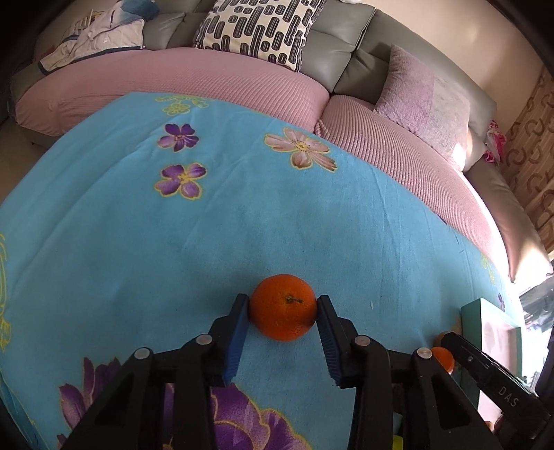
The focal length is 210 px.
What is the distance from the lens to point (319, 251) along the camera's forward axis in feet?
0.529

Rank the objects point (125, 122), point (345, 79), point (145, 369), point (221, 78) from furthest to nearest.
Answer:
point (345, 79) > point (221, 78) > point (125, 122) > point (145, 369)

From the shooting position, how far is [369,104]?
1.886 feet

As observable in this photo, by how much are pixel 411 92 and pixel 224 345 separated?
30.65 inches

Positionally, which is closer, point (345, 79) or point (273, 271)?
point (273, 271)

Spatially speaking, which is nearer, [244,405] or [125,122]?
[244,405]

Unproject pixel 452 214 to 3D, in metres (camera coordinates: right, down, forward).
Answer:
(0.351, -0.061, 0.327)

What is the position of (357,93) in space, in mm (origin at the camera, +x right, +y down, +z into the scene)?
(291, -575, 622)

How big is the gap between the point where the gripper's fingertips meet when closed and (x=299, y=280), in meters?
0.022

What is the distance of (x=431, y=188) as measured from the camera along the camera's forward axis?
0.335m

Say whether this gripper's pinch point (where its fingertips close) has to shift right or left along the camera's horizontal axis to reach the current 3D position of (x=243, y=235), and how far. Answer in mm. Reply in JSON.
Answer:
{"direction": "left", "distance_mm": 26}

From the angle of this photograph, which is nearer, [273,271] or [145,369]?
[145,369]

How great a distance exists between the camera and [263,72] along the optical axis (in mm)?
398

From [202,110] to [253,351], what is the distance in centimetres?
25.8

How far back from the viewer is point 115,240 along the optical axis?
109 mm

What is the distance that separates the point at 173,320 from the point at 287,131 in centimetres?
24.1

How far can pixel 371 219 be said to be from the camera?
20.4 centimetres

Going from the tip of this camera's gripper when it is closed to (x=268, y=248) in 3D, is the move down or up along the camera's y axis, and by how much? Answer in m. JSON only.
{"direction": "up", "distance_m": 0.032}

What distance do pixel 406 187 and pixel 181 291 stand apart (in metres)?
0.360

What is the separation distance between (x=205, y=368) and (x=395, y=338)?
147 millimetres

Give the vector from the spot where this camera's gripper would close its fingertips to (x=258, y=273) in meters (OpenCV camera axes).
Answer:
(-0.014, -0.015, 0.005)

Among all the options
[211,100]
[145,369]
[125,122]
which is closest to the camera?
[145,369]

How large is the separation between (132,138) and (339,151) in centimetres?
24.7

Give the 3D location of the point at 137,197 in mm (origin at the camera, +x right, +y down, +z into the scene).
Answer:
(-107, -35, 130)

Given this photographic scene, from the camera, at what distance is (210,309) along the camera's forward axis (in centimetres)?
11.4

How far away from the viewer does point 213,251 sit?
133 millimetres

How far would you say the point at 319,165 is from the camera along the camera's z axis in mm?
222
